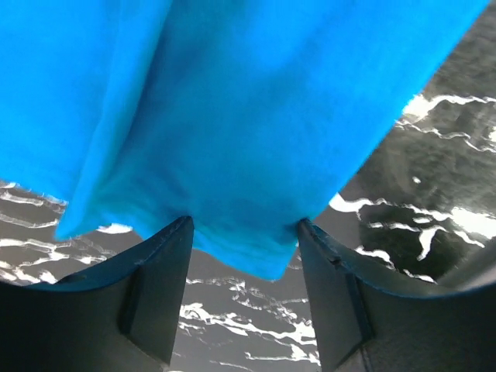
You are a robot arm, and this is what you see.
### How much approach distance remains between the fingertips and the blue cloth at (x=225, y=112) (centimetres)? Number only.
1.6

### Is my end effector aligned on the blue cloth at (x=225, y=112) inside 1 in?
no

